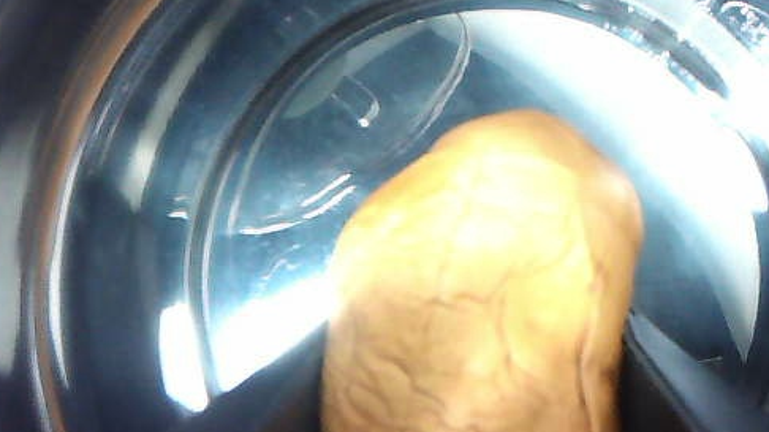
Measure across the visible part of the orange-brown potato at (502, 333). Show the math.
Physical size ≈ 4.2 cm
Endpoints: (329, 320), (621, 342)
Size in the image = √((621 - 329)² + (342 - 320)²) = 293 px
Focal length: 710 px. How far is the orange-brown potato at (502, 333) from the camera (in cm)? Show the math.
Depth = focal length × physical size / size in the image = 710 × 4.2 / 293 = 10.2 cm
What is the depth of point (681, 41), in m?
0.161
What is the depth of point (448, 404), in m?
0.092
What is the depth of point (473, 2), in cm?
16.5
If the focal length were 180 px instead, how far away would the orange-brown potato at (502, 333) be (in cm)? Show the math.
Depth = focal length × physical size / size in the image = 180 × 4.2 / 293 = 2.6 cm
